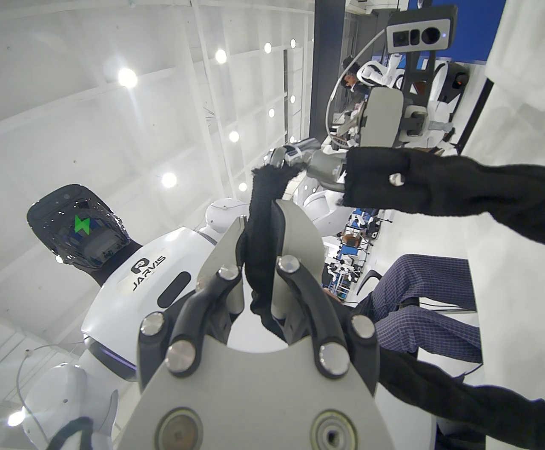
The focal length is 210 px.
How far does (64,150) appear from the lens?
102.57 inches

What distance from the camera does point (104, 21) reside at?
2423 mm

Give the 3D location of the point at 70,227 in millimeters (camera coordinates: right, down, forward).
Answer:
(-423, 17, 439)

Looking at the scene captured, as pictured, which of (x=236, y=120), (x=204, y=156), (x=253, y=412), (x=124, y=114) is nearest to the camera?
(x=253, y=412)

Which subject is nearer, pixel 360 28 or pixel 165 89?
pixel 165 89

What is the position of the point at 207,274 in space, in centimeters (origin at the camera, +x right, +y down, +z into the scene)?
(-2.5, 2.5, 9.2)

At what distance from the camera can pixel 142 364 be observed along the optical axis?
60mm

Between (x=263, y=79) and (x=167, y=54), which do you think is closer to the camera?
(x=167, y=54)

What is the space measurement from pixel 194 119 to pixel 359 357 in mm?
4699

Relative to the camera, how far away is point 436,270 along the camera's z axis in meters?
0.874

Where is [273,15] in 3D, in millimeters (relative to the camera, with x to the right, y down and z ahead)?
(282, -5039, 4714)

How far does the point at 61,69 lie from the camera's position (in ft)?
7.352

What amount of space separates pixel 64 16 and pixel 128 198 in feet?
8.162

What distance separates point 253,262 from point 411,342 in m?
0.920

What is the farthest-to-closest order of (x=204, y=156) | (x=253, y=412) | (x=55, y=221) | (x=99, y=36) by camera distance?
1. (x=204, y=156)
2. (x=99, y=36)
3. (x=55, y=221)
4. (x=253, y=412)

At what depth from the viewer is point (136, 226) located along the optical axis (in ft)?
12.319

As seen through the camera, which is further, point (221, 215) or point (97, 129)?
point (97, 129)

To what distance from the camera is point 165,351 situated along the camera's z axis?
2.52 inches

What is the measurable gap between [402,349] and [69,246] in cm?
109.5

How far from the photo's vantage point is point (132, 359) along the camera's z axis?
12.06 inches

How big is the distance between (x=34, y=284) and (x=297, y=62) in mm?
7855

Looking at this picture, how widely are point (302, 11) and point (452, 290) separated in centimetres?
726.7

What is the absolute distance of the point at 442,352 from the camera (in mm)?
642
